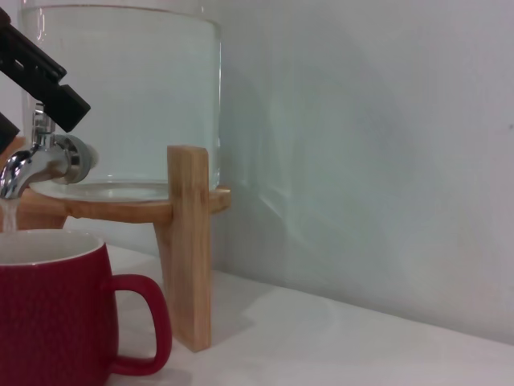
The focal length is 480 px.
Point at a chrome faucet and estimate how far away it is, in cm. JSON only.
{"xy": [56, 157], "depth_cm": 31.8}
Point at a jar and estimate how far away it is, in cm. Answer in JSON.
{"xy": [140, 59], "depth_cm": 33.5}
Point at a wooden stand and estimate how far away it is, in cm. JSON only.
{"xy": [181, 221], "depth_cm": 33.8}
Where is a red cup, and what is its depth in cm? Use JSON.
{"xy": [59, 285], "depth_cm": 25.7}
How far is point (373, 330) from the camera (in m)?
0.398
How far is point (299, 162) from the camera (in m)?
0.461
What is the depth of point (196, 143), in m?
0.360
